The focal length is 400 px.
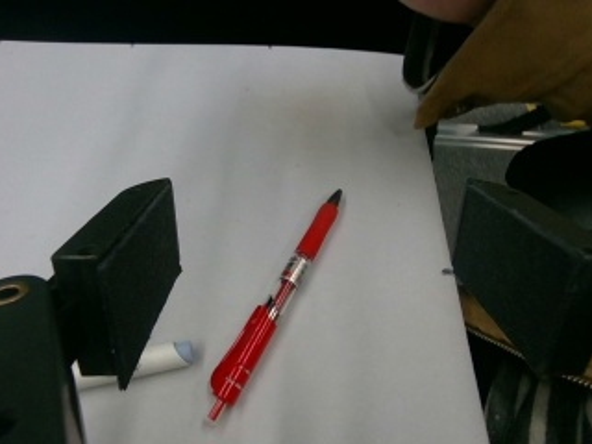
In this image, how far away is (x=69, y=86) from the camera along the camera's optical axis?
323 mm

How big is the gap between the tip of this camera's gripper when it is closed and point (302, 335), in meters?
0.11

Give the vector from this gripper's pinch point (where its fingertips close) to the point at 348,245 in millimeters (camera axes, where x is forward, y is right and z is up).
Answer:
(127, 24, -12)

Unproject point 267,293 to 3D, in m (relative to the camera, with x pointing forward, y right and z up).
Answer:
(0.220, -0.016, -0.039)

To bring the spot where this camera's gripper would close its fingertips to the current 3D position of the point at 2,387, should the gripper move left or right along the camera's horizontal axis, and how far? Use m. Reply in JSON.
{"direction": "left", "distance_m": 0.044}

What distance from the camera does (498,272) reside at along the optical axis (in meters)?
0.09

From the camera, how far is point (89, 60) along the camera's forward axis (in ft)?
1.13

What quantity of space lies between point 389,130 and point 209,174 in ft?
0.44

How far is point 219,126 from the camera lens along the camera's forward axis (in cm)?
29.7

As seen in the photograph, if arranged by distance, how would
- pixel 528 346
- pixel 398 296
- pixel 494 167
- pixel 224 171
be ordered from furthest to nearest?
1. pixel 494 167
2. pixel 224 171
3. pixel 398 296
4. pixel 528 346

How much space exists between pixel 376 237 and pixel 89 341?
19.1 centimetres

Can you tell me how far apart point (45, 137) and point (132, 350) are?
10.70 inches

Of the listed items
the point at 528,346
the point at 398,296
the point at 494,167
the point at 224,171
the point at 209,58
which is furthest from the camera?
the point at 494,167

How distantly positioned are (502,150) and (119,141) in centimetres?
117.1

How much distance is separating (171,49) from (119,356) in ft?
1.12

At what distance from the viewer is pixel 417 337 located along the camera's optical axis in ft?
0.68

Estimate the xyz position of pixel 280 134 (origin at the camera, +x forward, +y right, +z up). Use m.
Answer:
(0.294, -0.012, 0.064)

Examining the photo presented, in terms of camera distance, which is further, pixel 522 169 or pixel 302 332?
pixel 522 169

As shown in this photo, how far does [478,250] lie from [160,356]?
0.15 metres

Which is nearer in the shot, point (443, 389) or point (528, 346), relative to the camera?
point (528, 346)

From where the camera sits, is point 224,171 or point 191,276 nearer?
point 191,276

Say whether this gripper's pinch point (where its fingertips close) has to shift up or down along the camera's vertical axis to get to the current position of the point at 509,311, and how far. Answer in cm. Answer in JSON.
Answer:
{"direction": "down", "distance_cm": 1.8}

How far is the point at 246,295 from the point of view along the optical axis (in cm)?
21.9

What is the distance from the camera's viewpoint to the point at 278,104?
313 millimetres

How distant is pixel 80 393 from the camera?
18.8 cm

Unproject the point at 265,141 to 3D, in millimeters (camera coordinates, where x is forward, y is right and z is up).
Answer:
(289, -22, 58)

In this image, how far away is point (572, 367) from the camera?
0.258 ft
